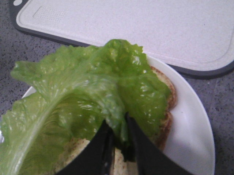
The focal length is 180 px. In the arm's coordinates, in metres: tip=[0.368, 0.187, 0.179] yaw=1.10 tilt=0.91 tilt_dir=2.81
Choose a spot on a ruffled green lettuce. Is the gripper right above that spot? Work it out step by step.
Ruffled green lettuce: at (91, 84)
Spot straight below the gripper: (120, 132)
Gap right in the image: about -0.017 m
Gap up in the image: about 0.031 m
Image right, in the arm's axes = (cos(yaw), sin(yaw)) = (cos(1.10), sin(1.10)) = (0.454, 0.891)
Image up, in the arm's axes = (-sin(yaw), cos(yaw)) = (-0.891, 0.454)
Move = gap right * image right + gap up * image up = -0.017 * (0.454, 0.891) + 0.031 * (-0.891, 0.454) = (-0.035, -0.001) m
Goal = tip + move = (0.368, 0.187) + (-0.035, -0.001) = (0.333, 0.186) m
Length of the move = sqrt((-0.035)^2 + (-0.001)^2) = 0.035 m
Lined up (within 0.02 m)? 0.035 >= 0.02, so no
